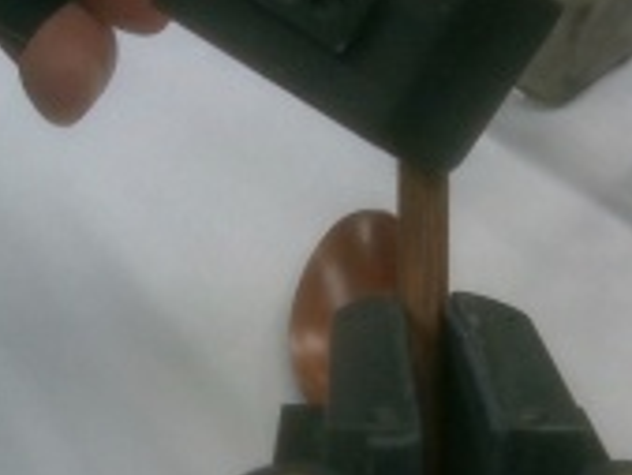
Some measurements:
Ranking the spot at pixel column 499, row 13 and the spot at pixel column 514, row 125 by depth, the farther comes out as the spot at pixel column 514, row 125.
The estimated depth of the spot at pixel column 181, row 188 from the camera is 29.6 centimeters.
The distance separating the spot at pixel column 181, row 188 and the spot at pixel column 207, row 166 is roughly 1.3 centimeters.
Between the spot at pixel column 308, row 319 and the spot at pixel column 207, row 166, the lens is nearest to the spot at pixel column 308, row 319.
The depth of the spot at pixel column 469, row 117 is 9.1 centimeters.
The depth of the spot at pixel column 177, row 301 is 26.4 centimeters.
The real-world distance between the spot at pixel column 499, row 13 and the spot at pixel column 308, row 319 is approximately 15.6 centimeters.
